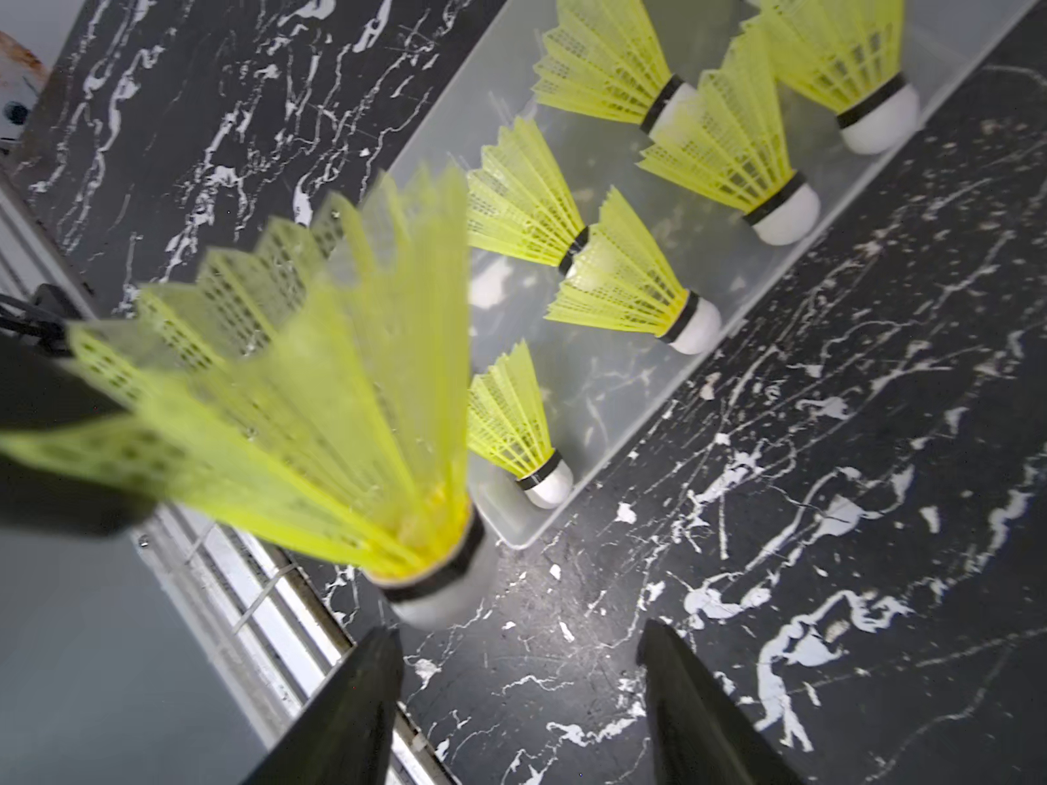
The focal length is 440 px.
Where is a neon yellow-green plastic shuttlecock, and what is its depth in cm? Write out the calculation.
Location: (525, 222)
Opposite edges: (468, 173), (575, 204)
Apparent span = sqrt((575 - 468)^2 + (204 - 173)^2) = 111 px
Physical span ≈ 5.3 cm
Depth = focal length * physical span / apparent span = 440 * 5.3 / 111 = 21.0 cm
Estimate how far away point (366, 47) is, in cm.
29.7
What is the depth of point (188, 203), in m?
0.344
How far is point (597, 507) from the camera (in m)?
0.244
